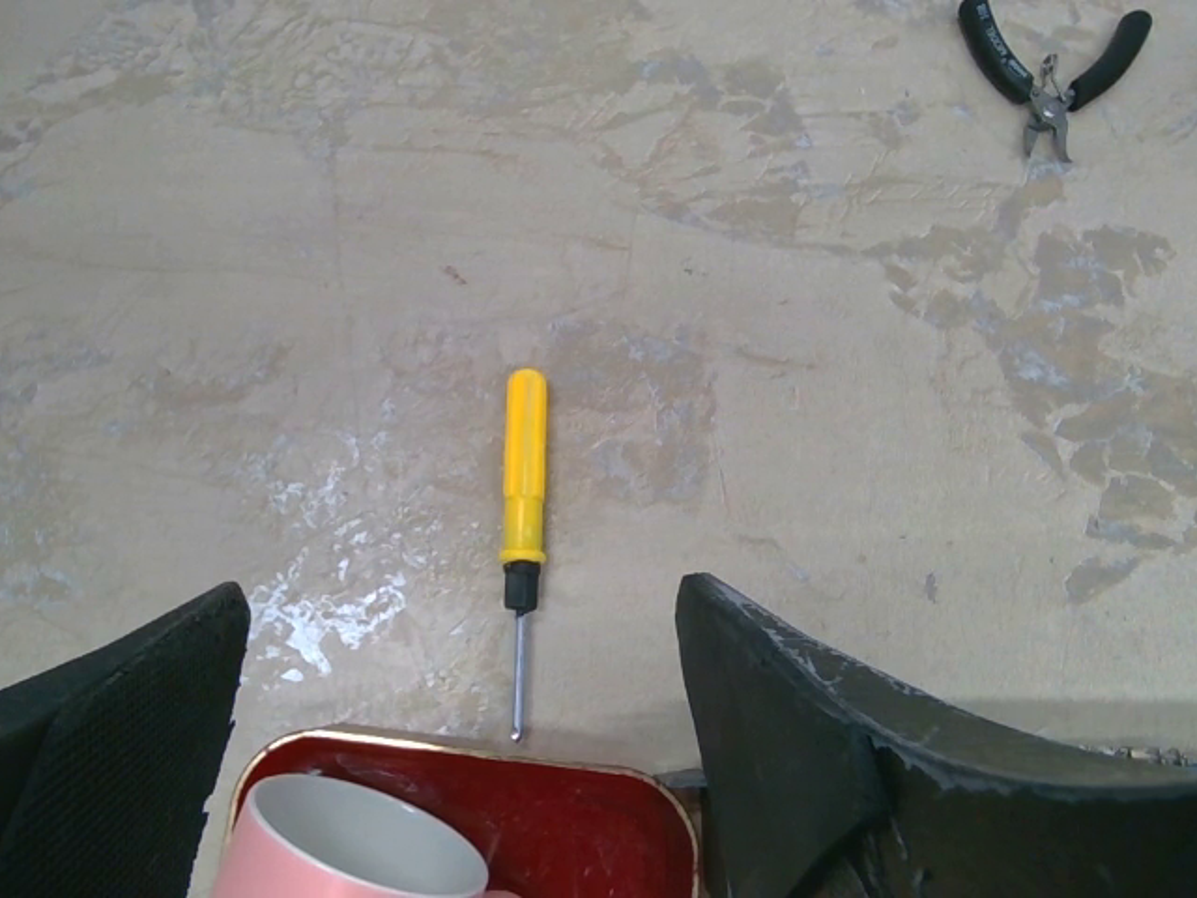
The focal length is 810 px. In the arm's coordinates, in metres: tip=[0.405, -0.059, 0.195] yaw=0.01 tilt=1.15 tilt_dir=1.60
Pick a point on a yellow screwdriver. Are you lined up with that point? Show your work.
Yellow screwdriver: at (522, 556)
Where the gripper would land if lowered vertically: (512, 662)
Offset right in the image ~ 0.004 m
Offset up in the image ~ 0.039 m
Image right, in the arm's axes = (cos(yaw), sin(yaw)) = (cos(0.01), sin(0.01)) = (1.000, 0.010)
Image up, in the arm's axes = (-sin(yaw), cos(yaw)) = (-0.010, 1.000)
Move = offset right * image right + offset up * image up = 0.004 * (1.000, 0.010) + 0.039 * (-0.010, 1.000) = (0.004, 0.039) m
Goal = tip + move = (0.405, -0.059) + (0.004, 0.039) = (0.409, -0.020) m
Length of the move = sqrt(0.004**2 + 0.039**2) = 0.039 m
Lined up (within 0.02 m)? 0.039 >= 0.02, so no
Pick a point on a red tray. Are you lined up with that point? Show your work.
Red tray: at (576, 827)
Where the gripper would land if lowered vertically: (512, 662)
Offset right in the image ~ 0.023 m
Offset up in the image ~ -0.059 m
Image right, in the arm's axes = (cos(yaw), sin(yaw)) = (cos(0.01), sin(0.01)) = (1.000, 0.010)
Image up, in the arm's axes = (-sin(yaw), cos(yaw)) = (-0.010, 1.000)
Move = offset right * image right + offset up * image up = 0.023 * (1.000, 0.010) + (-0.059) * (-0.010, 1.000) = (0.024, -0.059) m
Goal = tip + move = (0.405, -0.059) + (0.024, -0.059) = (0.429, -0.118) m
Length of the move = sqrt(0.024**2 + (-0.059)**2) = 0.064 m
Lined up (within 0.02 m)? 0.064 >= 0.02, so no
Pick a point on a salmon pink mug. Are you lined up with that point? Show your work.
Salmon pink mug: at (330, 840)
Where the gripper would land if lowered vertically: (512, 662)
Offset right in the image ~ -0.054 m
Offset up in the image ~ -0.057 m
Image right, in the arm's axes = (cos(yaw), sin(yaw)) = (cos(0.01), sin(0.01)) = (1.000, 0.010)
Image up, in the arm's axes = (-sin(yaw), cos(yaw)) = (-0.010, 1.000)
Move = offset right * image right + offset up * image up = -0.054 * (1.000, 0.010) + (-0.057) * (-0.010, 1.000) = (-0.053, -0.058) m
Goal = tip + move = (0.405, -0.059) + (-0.053, -0.058) = (0.352, -0.117) m
Length of the move = sqrt((-0.053)**2 + (-0.058)**2) = 0.079 m
Lined up (within 0.02 m)? 0.079 >= 0.02, so no
